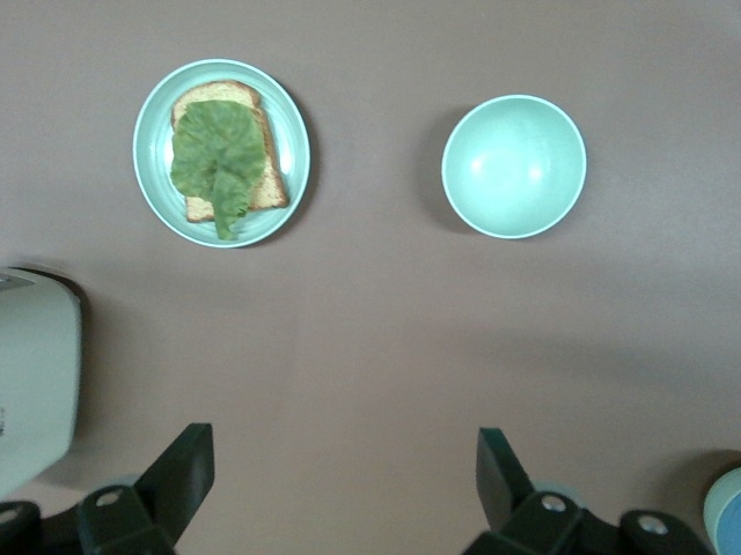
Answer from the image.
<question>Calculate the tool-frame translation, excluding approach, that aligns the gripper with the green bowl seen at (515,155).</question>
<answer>6.2 inches to the right, then 6.6 inches up</answer>
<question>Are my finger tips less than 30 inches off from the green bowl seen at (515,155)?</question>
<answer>yes</answer>
